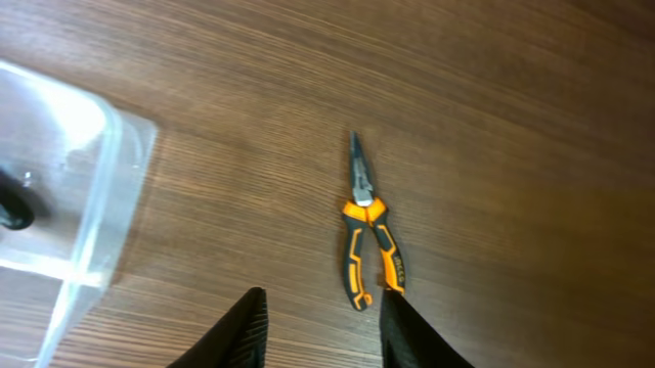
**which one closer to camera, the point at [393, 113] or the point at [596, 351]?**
I'd say the point at [393, 113].

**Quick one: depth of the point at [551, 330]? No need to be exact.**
Approximately 36cm.

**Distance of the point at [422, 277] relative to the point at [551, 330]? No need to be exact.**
They're about 17cm apart.

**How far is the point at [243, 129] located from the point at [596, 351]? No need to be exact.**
It comes to 45cm.

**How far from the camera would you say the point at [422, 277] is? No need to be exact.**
That's 33cm.

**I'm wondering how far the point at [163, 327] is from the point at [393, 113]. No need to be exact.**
My estimate is 29cm.

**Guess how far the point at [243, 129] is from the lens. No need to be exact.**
29cm or so.

